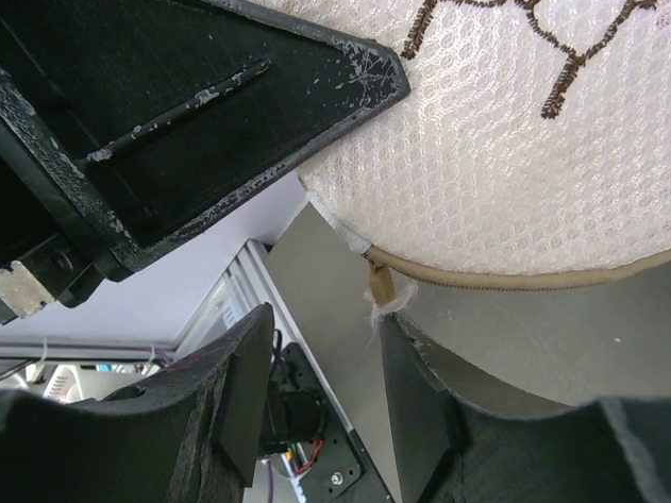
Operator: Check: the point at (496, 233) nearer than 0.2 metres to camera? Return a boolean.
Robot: True
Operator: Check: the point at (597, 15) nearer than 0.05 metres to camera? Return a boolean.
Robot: False
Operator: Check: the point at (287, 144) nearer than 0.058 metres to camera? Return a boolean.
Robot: False
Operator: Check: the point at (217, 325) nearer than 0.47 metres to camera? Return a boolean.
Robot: False
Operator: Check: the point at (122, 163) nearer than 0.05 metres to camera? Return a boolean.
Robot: False
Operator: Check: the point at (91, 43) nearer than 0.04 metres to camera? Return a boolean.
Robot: False
